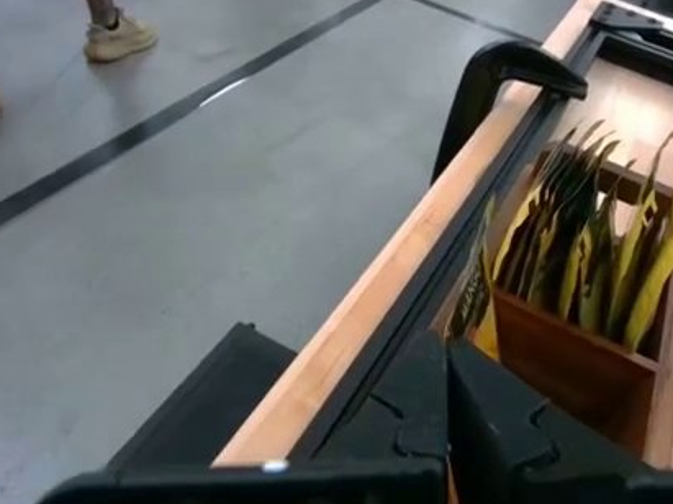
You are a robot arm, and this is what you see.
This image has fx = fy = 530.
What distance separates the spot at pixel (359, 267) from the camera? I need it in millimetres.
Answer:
1361 mm
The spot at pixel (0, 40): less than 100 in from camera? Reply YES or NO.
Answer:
YES
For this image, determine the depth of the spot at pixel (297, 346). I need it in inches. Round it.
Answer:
47 in
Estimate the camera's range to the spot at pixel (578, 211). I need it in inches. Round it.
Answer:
6 in
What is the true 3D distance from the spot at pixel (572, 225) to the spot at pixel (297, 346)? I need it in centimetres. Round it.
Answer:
106 cm
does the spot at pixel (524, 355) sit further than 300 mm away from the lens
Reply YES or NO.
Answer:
NO
